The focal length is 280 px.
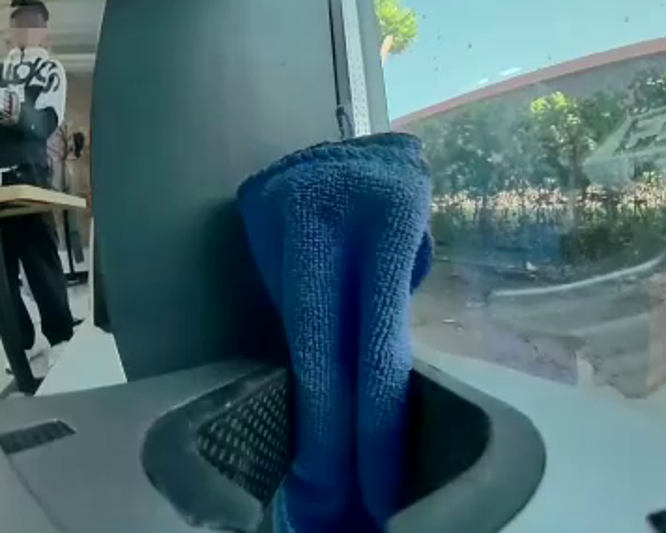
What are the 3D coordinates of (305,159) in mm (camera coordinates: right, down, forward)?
(-9, -34, 86)

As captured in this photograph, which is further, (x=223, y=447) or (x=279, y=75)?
(x=279, y=75)

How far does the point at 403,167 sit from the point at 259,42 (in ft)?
0.313

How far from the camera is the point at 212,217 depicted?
0.376 ft

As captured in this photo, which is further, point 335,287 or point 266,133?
point 266,133

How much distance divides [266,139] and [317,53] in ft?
0.192

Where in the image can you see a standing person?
(21,152)

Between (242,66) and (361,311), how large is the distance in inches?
4.43

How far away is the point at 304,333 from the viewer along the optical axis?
0.082 meters

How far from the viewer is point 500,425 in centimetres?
5.3

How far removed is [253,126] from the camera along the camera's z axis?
10.8cm

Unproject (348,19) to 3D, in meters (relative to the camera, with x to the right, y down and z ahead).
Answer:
(0.008, -0.137, 0.121)

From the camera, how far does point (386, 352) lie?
0.253 ft

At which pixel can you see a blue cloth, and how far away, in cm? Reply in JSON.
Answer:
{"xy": [335, 298], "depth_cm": 8.1}

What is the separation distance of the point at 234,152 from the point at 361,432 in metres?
0.118

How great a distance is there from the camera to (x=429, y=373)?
0.078m

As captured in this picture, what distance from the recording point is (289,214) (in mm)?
83

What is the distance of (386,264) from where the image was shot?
7.7 centimetres
